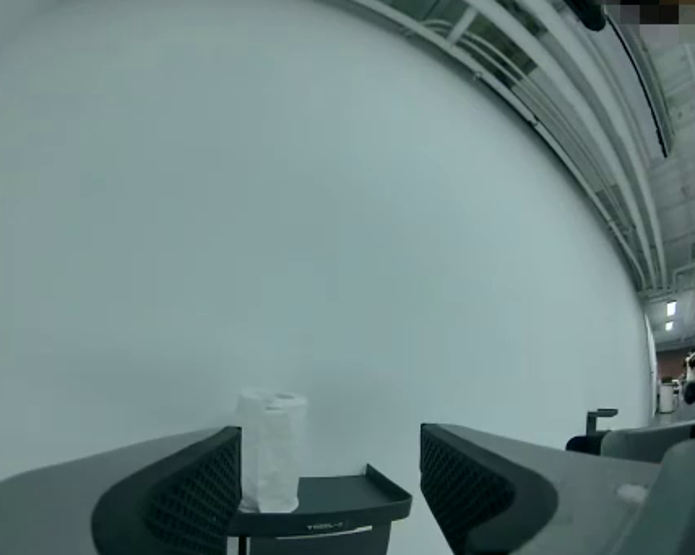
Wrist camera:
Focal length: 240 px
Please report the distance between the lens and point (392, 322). 14.4in
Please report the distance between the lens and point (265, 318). 11.4in
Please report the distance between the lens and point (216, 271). 11.1in
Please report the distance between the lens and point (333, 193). 15.6in
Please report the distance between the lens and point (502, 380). 17.4in
